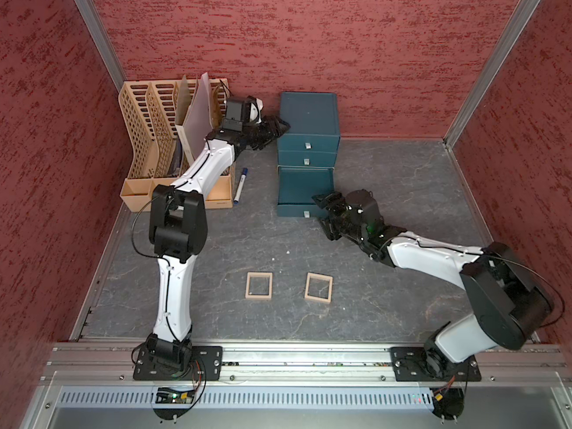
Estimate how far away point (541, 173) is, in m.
0.836
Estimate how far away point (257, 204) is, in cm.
105.0
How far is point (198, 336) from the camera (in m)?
0.792
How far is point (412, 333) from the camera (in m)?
0.803
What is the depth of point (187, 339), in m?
0.678
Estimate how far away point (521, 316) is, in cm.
44.7
